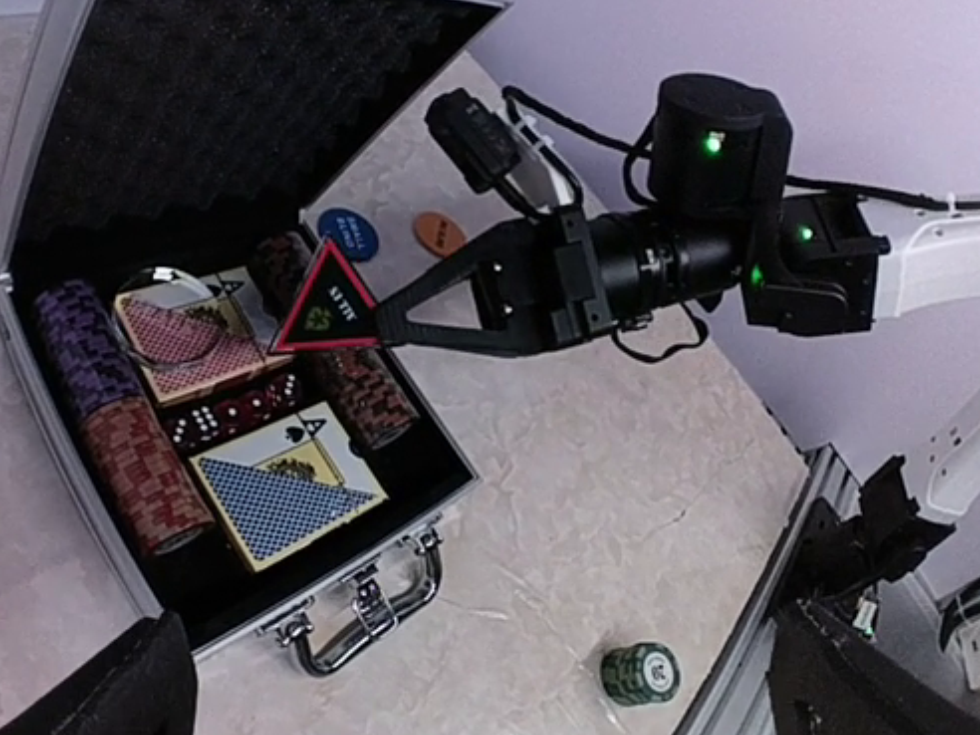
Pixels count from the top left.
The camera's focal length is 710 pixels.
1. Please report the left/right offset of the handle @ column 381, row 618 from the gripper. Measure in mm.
Something like 46 millimetres left.
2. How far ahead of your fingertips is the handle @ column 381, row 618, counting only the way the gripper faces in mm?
That'd be 172 millimetres.
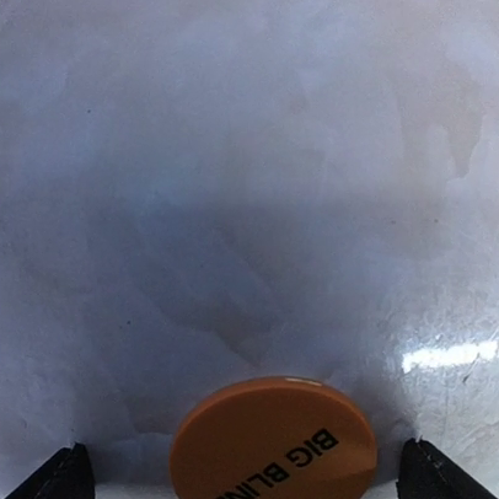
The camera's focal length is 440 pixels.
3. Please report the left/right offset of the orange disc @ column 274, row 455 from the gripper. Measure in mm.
Something like 7 millimetres right.
